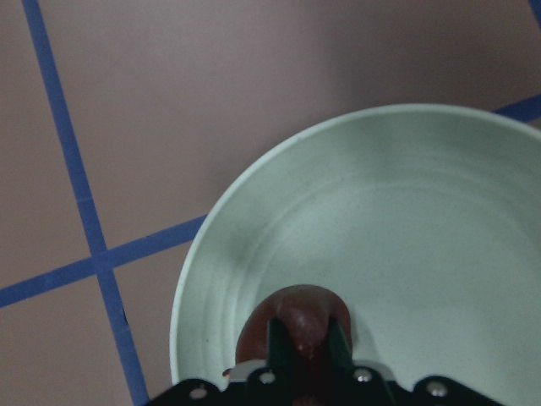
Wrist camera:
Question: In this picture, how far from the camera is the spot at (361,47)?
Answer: The spot at (361,47) sits about 20.7 cm away.

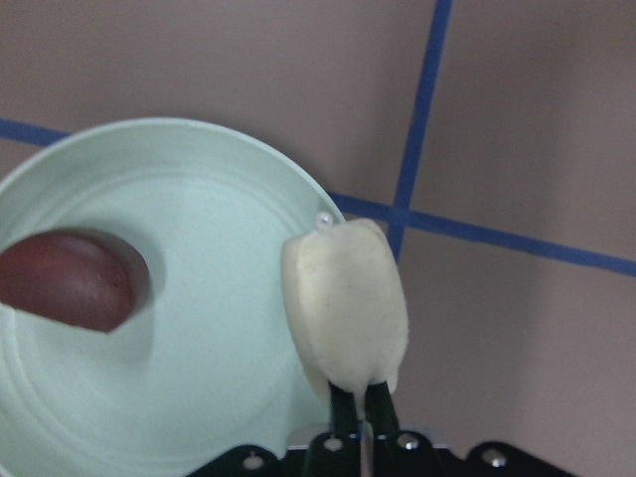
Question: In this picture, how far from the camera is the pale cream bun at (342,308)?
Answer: The pale cream bun at (342,308) sits about 15.7 cm away.

